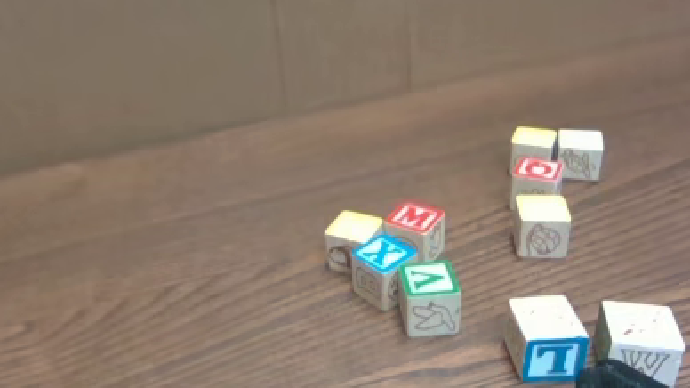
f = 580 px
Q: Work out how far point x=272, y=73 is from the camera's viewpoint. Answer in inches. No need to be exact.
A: Its depth is about 24 in.
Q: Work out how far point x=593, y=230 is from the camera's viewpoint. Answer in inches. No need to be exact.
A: Its depth is about 17 in.
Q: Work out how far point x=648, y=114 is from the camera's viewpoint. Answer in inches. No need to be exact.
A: Its depth is about 23 in.
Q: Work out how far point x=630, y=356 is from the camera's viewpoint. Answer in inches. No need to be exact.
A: Its depth is about 12 in.
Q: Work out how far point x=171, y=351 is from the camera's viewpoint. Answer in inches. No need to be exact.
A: Its depth is about 13 in.
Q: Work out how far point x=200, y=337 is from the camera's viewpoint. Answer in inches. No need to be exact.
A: Its depth is about 14 in.
